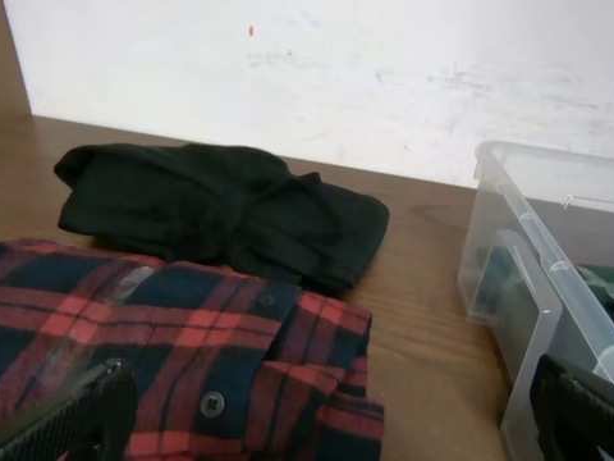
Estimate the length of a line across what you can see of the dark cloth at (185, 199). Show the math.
Physical size ≈ 31.8 cm
Edges: (56, 173), (379, 239)
Apparent size = √((379 - 56)² + (239 - 173)²) = 330 px
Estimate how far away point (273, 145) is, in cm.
61.4
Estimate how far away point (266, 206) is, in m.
0.365
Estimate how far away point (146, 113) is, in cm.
61.5
